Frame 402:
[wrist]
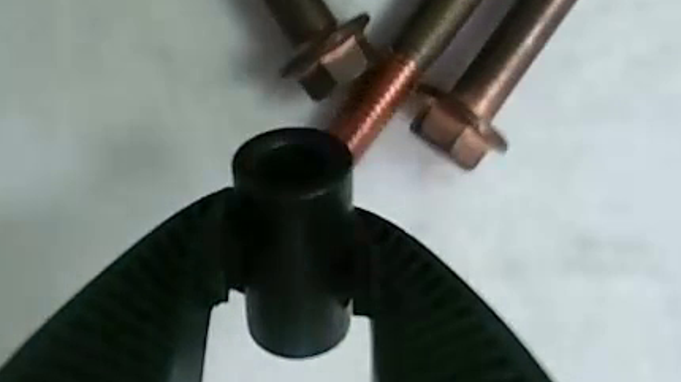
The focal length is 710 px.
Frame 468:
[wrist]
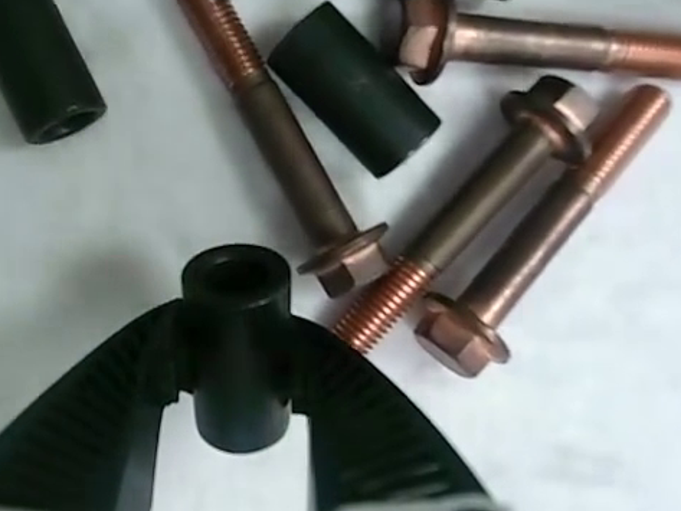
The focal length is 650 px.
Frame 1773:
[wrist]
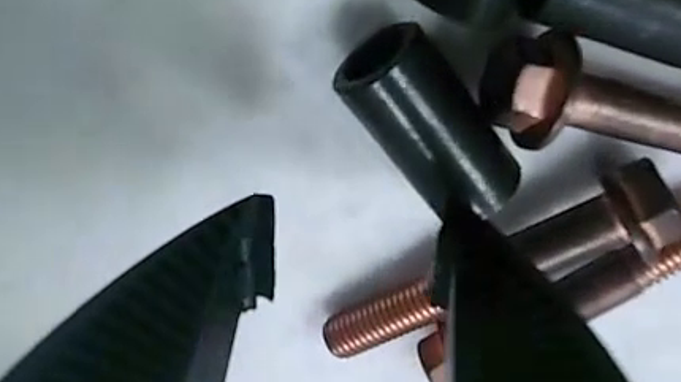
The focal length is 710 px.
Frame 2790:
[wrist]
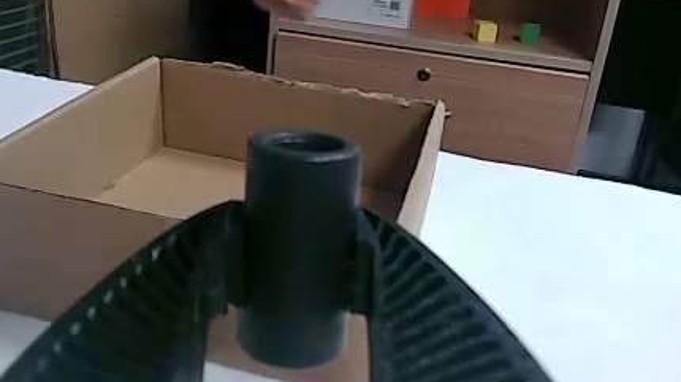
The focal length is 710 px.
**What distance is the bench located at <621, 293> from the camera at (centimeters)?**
That's 30.9 cm.

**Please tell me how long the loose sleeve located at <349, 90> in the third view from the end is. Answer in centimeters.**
I'd say 3.5 cm.

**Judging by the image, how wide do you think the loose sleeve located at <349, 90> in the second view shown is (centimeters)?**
I'd put it at 1.7 cm.

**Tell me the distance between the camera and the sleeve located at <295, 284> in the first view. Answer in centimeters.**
Approximately 11.9 cm.

